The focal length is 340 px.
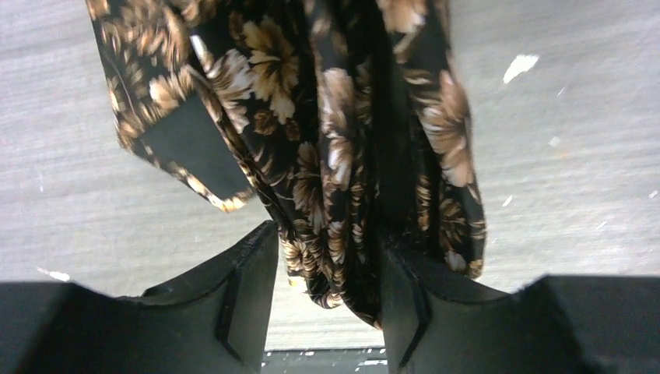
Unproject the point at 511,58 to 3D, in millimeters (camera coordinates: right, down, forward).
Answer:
(64, -46, 117)

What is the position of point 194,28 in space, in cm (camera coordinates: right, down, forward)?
(-3.3, -3.9, 8.1)

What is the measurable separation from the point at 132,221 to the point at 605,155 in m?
0.23

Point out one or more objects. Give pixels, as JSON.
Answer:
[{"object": "tie", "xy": [311, 140]}]

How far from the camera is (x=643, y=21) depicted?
4.26 inches

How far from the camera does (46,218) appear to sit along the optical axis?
185 millimetres

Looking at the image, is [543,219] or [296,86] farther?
[543,219]

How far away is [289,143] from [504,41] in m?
0.08

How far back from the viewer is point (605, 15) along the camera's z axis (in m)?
0.11

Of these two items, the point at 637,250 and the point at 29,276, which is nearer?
the point at 637,250

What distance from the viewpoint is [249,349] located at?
0.10 metres

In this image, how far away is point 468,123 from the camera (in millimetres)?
76

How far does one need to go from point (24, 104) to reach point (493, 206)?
21.4cm

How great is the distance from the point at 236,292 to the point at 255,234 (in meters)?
0.05

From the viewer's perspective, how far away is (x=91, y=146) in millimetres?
153

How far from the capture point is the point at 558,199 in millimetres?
154

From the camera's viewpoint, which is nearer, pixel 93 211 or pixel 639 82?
pixel 639 82

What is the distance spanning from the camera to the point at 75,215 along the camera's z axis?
0.18 meters
